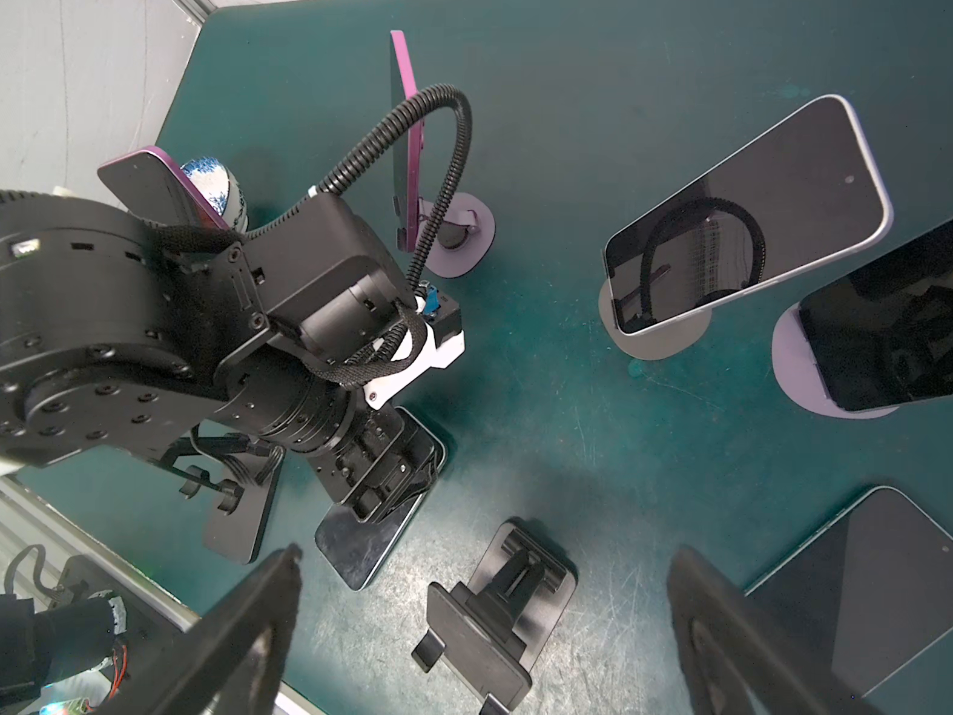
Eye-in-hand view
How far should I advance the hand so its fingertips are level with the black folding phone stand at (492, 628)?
7.2 centimetres
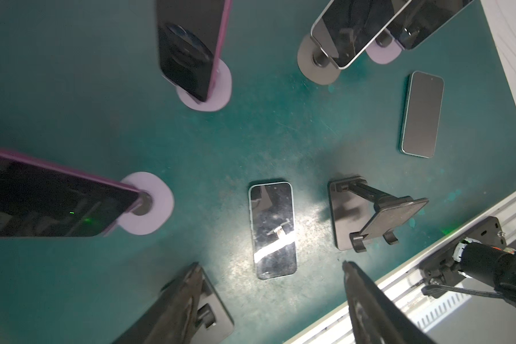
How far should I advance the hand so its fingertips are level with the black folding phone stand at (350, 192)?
21.8 centimetres
